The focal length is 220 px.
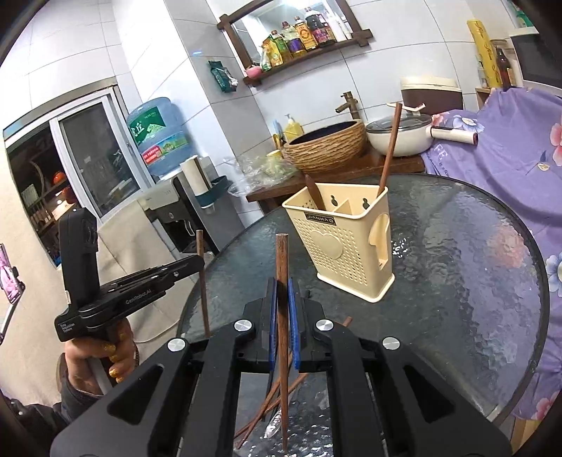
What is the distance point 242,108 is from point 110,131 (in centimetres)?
81.0

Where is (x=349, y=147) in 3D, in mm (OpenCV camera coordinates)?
(270, -312, 786)

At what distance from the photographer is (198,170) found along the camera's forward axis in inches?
34.49

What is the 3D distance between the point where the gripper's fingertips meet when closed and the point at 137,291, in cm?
12.0

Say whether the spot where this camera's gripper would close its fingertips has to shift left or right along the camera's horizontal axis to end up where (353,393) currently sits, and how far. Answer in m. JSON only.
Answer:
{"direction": "right", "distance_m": 0.019}

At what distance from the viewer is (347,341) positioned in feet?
0.22

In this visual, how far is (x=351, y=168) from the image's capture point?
783 mm

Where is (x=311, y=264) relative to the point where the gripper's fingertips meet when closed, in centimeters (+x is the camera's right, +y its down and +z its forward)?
(5.9, 3.9, 29.9)

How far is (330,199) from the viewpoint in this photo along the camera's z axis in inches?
13.18

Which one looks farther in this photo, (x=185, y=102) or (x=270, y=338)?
(x=185, y=102)

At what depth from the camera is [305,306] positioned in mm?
94

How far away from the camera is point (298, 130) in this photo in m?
1.15

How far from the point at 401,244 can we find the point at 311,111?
3.305ft

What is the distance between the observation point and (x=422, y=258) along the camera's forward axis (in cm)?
31.0

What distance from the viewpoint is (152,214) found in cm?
106.4

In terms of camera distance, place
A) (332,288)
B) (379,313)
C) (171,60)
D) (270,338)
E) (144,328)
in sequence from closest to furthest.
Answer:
(270,338), (379,313), (332,288), (171,60), (144,328)

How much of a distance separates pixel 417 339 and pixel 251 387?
233 millimetres

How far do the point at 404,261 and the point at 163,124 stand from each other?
1076 mm

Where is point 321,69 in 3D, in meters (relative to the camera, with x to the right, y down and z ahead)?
(0.220, -0.847, 0.921)

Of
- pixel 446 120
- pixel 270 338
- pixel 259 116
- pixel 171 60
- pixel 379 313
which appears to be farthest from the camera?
pixel 259 116

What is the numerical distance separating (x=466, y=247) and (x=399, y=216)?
0.18 m

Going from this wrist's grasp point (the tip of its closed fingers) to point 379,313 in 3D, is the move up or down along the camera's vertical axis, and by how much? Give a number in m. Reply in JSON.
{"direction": "down", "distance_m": 0.088}

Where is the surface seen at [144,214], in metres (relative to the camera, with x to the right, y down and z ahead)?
(-0.764, -0.068, 1.035)

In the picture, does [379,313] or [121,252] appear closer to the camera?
[379,313]

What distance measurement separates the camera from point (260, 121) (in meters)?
1.20

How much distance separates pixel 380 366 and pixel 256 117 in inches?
52.36

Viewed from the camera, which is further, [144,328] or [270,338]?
[144,328]
